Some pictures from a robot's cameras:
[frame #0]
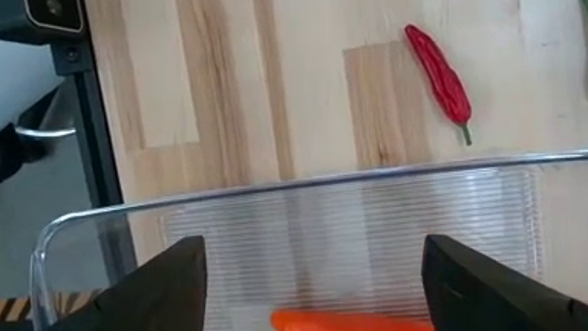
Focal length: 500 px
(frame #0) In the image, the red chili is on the right.
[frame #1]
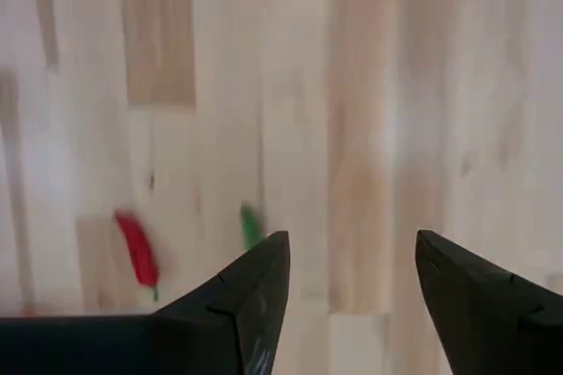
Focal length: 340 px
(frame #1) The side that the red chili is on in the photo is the left.
